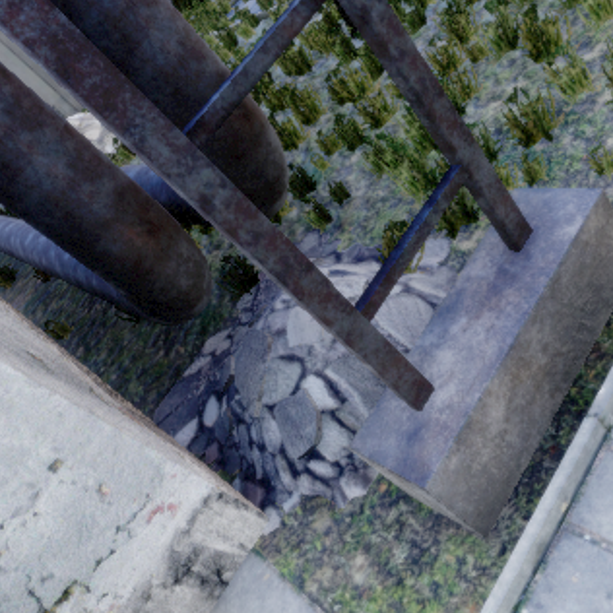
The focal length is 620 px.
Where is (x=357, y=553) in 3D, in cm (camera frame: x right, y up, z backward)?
(30, -139, -341)

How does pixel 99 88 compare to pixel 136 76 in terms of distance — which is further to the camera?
pixel 136 76

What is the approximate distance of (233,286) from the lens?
6224 mm

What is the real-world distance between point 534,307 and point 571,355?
440mm

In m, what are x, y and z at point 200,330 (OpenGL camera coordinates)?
(-1.03, -0.26, -6.45)

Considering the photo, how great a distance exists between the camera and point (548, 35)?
509cm

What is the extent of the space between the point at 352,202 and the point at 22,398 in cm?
367

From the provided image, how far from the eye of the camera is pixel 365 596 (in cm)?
320

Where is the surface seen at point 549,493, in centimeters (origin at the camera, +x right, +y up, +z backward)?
(112, -86, -270)

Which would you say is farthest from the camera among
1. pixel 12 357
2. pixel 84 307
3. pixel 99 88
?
pixel 84 307

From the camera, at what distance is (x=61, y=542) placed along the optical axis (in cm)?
337

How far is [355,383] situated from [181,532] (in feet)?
4.51

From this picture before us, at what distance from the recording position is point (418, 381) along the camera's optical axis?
287cm

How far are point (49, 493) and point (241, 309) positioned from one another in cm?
305

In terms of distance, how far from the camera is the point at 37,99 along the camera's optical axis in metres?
3.55

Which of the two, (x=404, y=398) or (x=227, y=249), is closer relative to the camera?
(x=404, y=398)

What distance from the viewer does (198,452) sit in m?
5.08

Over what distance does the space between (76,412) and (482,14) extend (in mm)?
5936

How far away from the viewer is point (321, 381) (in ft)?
13.3

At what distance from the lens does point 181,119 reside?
393 cm

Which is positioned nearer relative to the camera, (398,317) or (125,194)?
(125,194)

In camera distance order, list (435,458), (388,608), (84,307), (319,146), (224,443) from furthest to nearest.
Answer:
1. (84,307)
2. (319,146)
3. (224,443)
4. (388,608)
5. (435,458)

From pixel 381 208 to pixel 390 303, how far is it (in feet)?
5.28
